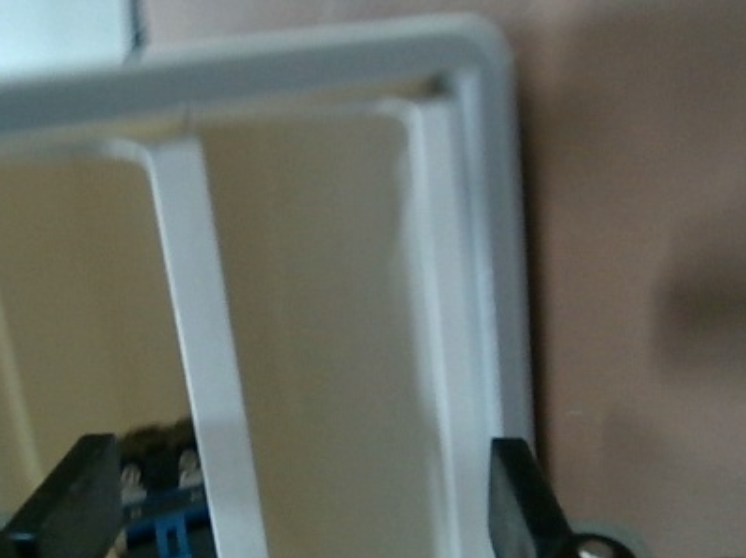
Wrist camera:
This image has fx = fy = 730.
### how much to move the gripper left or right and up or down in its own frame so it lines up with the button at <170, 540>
You'd move 1.6 in left and 1.3 in down.

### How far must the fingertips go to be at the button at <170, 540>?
About 2.5 in from the button at <170, 540>.

